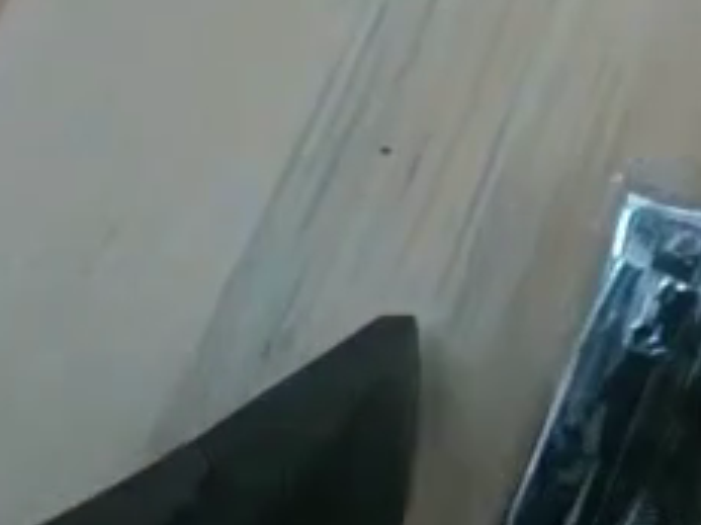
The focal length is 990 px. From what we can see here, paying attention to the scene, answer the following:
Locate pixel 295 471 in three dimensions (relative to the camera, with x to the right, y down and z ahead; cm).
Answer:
(-0.3, 1.4, 7.1)

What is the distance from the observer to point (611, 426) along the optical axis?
0.103 metres

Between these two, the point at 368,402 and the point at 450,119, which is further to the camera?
the point at 450,119

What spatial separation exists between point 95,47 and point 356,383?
0.062 metres

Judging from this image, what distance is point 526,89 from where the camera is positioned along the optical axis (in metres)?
0.113

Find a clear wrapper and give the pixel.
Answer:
[656,444]

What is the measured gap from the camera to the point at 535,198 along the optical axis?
0.111 meters

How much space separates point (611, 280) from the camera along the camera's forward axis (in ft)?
0.350

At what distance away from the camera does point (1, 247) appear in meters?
0.124

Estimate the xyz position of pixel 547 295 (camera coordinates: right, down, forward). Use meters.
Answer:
(0.022, 0.004, 0.109)

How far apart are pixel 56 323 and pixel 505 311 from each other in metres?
0.051

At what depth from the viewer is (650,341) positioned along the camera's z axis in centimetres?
10.4

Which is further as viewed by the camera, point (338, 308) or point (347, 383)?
point (338, 308)

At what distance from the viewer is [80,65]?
12.6 cm

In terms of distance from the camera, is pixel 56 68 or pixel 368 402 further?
pixel 56 68

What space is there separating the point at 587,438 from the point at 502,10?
5.1 centimetres

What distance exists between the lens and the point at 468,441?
108 millimetres

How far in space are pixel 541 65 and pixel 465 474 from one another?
47 millimetres
